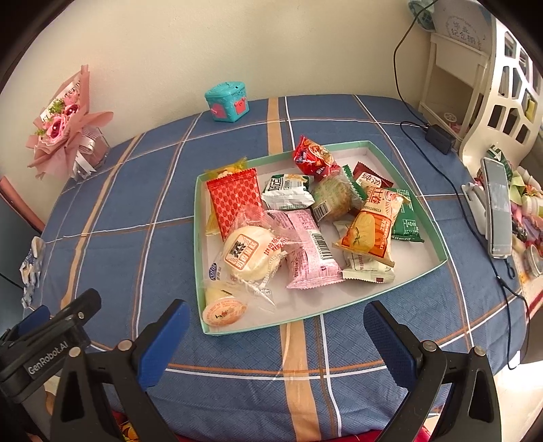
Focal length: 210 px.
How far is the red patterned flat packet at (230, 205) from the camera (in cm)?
24.4
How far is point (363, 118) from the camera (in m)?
0.388
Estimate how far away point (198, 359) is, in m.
0.191
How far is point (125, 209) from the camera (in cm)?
33.1
